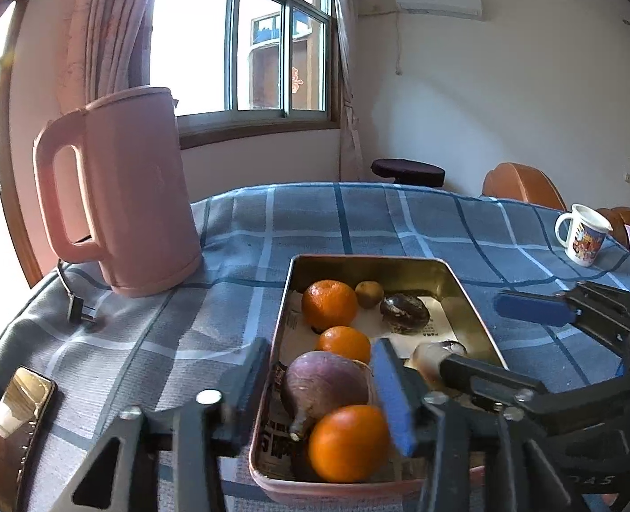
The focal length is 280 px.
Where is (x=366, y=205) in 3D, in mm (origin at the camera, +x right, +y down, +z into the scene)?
(78, -77, 410)

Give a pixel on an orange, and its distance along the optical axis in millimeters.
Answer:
(348, 443), 93 millimeters

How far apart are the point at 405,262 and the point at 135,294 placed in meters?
0.298

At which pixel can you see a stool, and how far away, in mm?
(406,171), 1989 mm

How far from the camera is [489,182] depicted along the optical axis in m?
1.721

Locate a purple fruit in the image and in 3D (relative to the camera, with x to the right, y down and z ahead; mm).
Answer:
(326,386), at (6, 69, 134)

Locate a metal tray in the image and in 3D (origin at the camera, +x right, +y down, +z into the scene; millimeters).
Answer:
(384, 261), at (66, 5, 254)

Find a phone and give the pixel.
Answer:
(14, 439)

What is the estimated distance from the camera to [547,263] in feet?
1.109

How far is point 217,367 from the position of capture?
19.0cm

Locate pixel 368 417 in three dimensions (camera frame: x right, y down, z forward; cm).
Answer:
(2.3, 7.0, 10.2)

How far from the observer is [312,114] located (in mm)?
2008

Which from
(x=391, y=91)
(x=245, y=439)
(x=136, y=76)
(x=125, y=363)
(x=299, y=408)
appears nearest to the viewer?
(x=245, y=439)

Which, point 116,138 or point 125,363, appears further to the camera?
point 116,138

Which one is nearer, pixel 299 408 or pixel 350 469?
pixel 350 469

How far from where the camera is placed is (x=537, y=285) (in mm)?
287

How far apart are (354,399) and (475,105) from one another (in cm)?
267.8

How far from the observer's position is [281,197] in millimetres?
411

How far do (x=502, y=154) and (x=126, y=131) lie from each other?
2700 mm

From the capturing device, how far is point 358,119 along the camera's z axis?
8.059 feet

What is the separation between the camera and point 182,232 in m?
0.299

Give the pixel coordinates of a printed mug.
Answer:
[585, 238]

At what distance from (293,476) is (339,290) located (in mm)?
150
